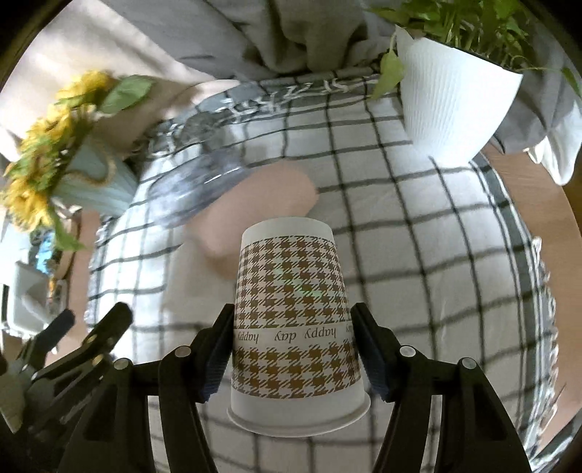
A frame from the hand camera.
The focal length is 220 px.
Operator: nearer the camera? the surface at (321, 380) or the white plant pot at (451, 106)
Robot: surface at (321, 380)
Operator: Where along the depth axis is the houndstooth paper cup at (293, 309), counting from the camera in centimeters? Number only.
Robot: 8.2
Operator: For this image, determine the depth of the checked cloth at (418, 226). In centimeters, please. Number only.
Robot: 19.0
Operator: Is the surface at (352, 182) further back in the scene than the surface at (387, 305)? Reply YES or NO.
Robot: YES
